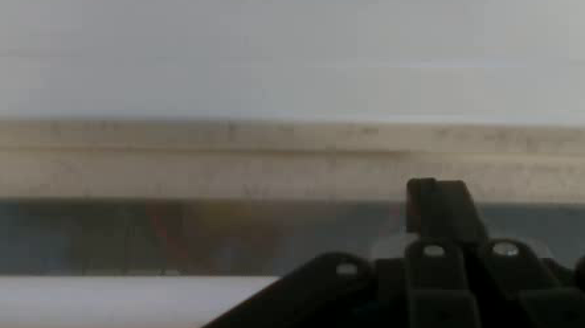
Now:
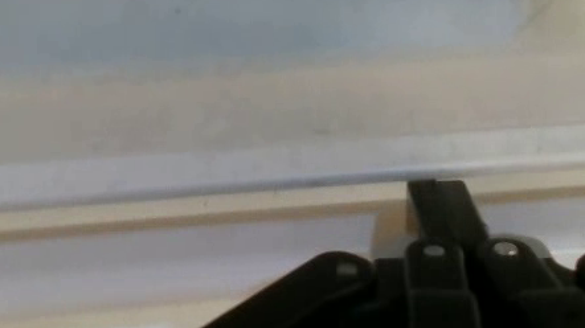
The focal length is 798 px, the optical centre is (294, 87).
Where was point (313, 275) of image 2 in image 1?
on the gripper
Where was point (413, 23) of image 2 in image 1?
out of view
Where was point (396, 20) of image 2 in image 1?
out of view
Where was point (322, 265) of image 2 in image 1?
on the gripper
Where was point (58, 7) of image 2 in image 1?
out of view
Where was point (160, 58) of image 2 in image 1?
out of view
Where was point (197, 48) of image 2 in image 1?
out of view
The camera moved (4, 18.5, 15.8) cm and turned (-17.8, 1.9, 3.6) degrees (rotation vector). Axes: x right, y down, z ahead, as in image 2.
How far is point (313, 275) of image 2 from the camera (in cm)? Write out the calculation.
Match in image 1: it moves with the camera, so can't triangulate
Depth by eye ≈ 13.1 cm
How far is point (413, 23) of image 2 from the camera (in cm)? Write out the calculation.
Match in image 1: out of view, so can't triangulate
Depth by eye ≈ 33.9 cm
